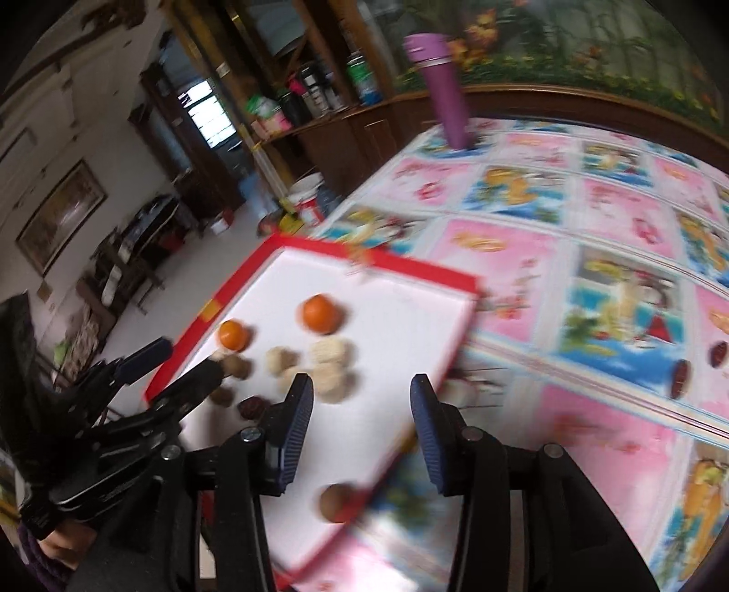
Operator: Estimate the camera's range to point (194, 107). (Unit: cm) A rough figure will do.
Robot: 343 centimetres
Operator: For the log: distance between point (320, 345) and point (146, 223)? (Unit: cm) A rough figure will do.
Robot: 356 centimetres
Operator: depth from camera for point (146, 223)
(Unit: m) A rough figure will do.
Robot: 2.51 metres
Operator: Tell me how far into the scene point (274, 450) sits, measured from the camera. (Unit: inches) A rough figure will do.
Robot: 3 inches
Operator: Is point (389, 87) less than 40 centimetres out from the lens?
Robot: nope
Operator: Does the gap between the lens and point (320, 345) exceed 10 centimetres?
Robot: yep
